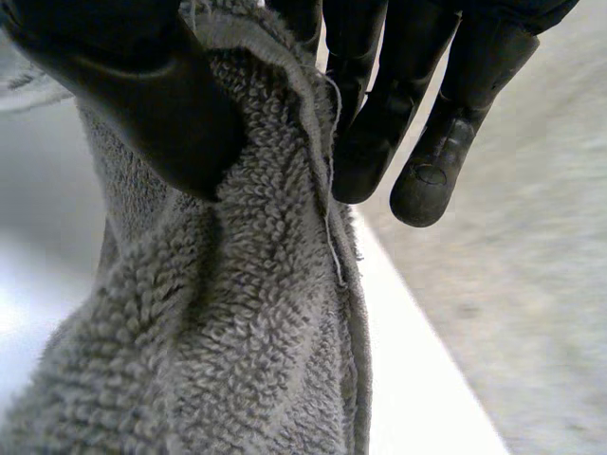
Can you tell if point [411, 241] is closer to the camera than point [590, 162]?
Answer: no
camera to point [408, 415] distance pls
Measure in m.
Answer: 0.415 m
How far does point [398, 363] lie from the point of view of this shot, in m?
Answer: 0.478 m
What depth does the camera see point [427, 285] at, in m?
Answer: 0.648 m
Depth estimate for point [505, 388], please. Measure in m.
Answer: 0.573 m
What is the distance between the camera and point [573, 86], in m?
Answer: 0.542 m
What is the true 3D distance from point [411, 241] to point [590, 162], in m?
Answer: 0.283 m
